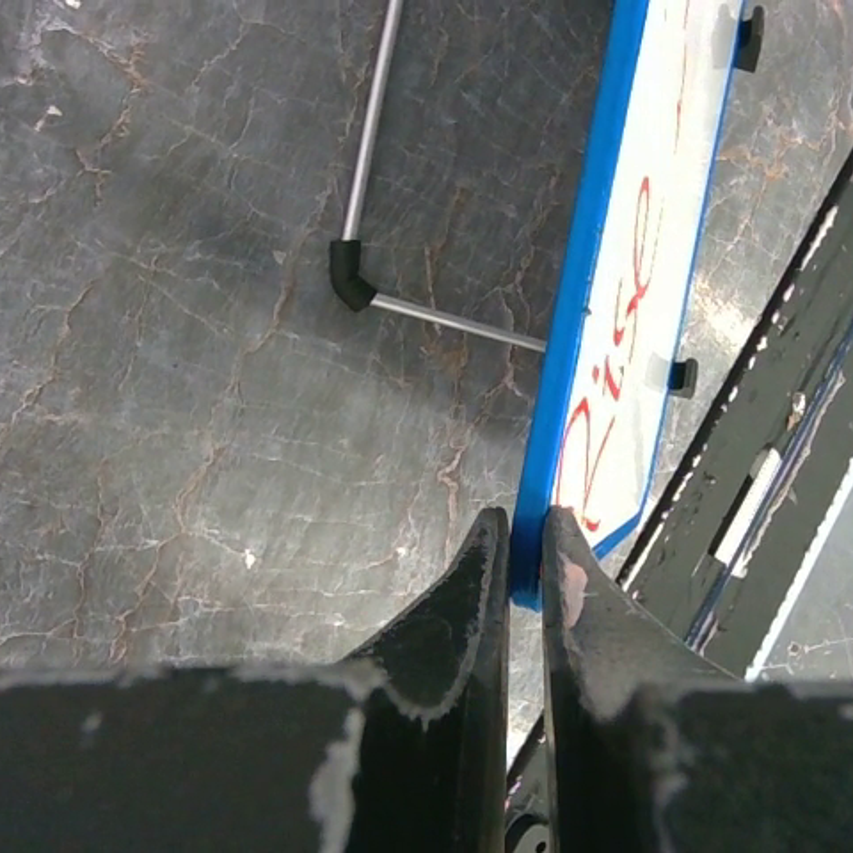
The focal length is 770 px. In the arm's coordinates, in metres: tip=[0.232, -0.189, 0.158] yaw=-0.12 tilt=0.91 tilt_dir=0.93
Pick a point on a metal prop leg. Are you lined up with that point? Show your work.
Metal prop leg: pixel (354, 288)
Going straight down, the gripper lands at: (304, 437)
Error right in the picture ~ 0.020 m
Error up in the picture ~ 0.053 m
Picture right, in the arm's axes = (cos(yaw), sin(yaw)) = (cos(-0.12), sin(-0.12)) = (0.993, -0.120)
Picture up, in the arm's axes = (-sin(yaw), cos(yaw)) = (0.120, 0.993)
Move = error right * picture right + error up * picture up = 0.020 * (0.993, -0.120) + 0.053 * (0.120, 0.993) = (0.026, 0.050) m
New position = tip + move = (0.232, -0.189) + (0.026, 0.050) = (0.258, -0.139) m
Distance to move = sqrt(0.026**2 + 0.050**2) = 0.056 m
Lined up (within 0.02 m)? 0.056 >= 0.02, so no
